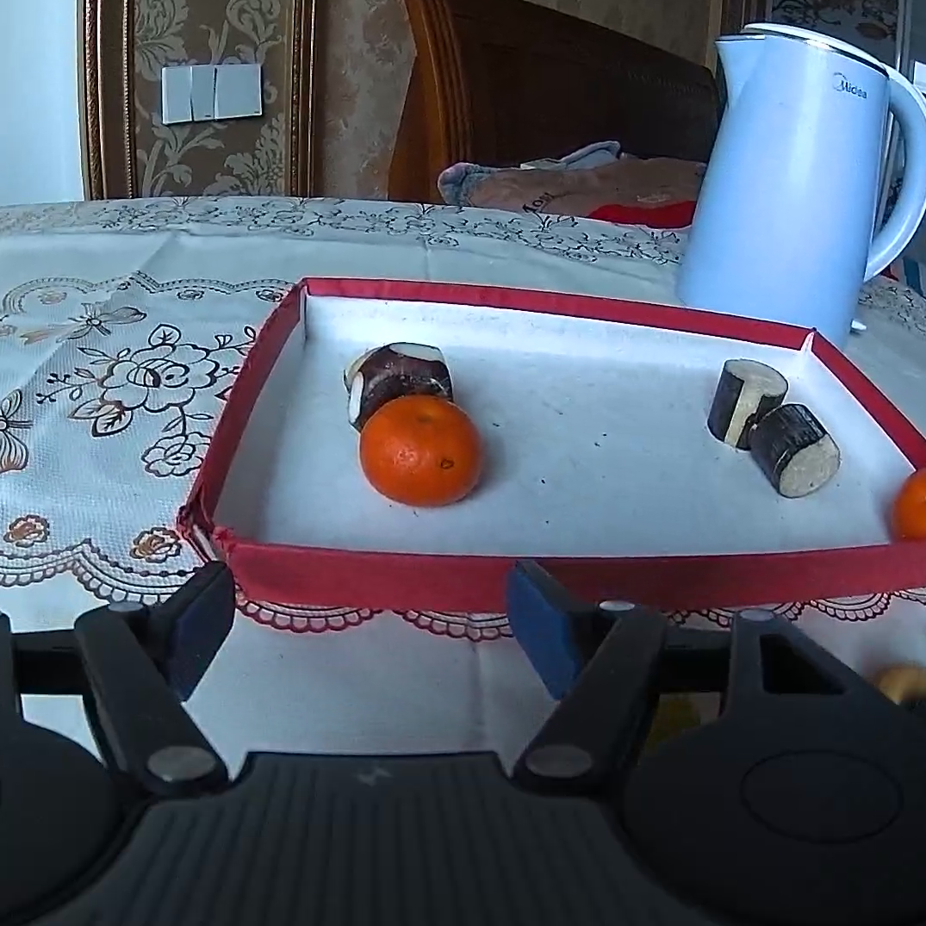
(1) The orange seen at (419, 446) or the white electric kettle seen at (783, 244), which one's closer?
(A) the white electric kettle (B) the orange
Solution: B
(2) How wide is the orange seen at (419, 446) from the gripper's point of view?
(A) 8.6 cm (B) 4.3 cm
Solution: B
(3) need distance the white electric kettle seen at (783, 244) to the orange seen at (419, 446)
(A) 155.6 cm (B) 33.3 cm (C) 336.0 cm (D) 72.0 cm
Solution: B
